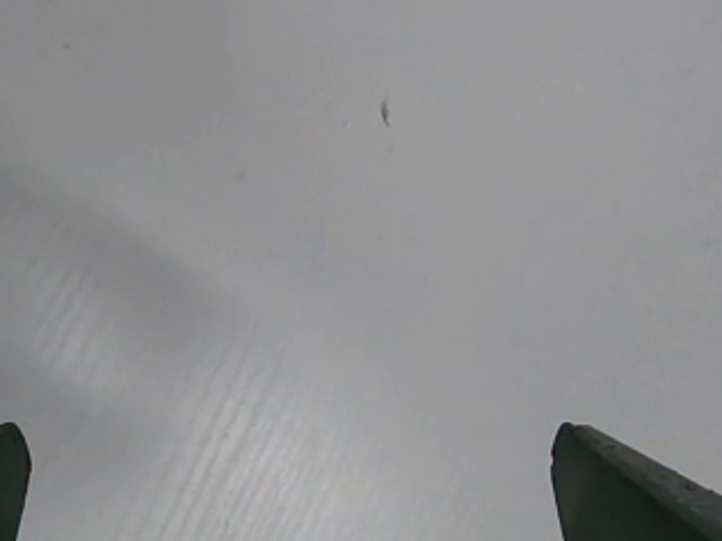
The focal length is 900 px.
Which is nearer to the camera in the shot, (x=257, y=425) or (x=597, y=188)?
(x=257, y=425)

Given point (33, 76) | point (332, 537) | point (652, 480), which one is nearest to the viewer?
point (652, 480)

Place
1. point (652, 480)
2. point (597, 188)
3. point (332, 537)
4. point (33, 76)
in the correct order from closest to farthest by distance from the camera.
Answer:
1. point (652, 480)
2. point (33, 76)
3. point (332, 537)
4. point (597, 188)

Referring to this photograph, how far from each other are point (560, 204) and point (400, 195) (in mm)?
58

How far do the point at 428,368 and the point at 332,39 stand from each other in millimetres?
104

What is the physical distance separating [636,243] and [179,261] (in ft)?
0.518

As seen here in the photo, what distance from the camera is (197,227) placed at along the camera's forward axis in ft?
0.836

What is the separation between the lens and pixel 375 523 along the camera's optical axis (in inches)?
10.85

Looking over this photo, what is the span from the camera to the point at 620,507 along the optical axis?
0.122 m

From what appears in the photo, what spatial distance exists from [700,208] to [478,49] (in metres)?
0.101

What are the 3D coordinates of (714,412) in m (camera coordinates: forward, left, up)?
(0.328, -0.125, -0.051)

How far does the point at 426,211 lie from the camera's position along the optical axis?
283mm

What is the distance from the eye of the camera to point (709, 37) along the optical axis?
1.076 ft

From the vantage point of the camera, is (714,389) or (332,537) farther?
(714,389)

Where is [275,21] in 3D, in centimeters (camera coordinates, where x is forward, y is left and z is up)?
(26.5, 2.6, 7.2)

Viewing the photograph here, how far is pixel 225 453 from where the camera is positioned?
257mm

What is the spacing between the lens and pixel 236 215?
0.851 feet

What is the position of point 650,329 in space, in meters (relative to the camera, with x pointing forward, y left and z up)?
(0.317, -0.098, -0.021)

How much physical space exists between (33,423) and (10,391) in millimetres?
11

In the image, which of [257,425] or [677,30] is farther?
[677,30]

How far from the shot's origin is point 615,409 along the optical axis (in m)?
0.312

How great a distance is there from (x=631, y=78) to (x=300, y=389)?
155 millimetres

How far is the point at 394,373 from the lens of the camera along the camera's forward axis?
0.914 feet
